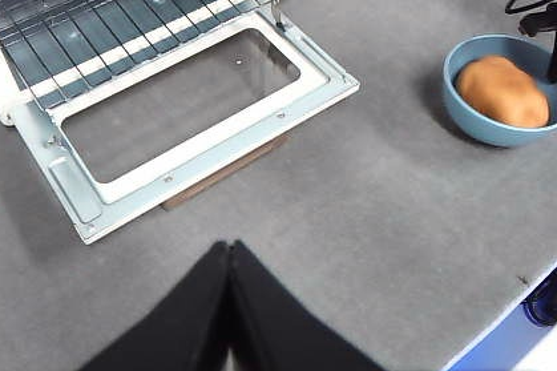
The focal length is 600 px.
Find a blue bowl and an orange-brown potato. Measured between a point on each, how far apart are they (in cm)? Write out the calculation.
Blue bowl: pixel (529, 57), depth ≈ 58.2 cm
Orange-brown potato: pixel (493, 85), depth ≈ 55.1 cm
Offset in the image plane ≈ 5.6 cm
Depth offset = 58.2 - 55.1 = 3.1 cm
Straight-line distance = √(offset in the image plane² + depth offset²) = √(5.6² + 3.1²) = 6.4 cm
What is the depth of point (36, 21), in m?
0.625
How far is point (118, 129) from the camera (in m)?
0.592
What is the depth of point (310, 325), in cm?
9.2
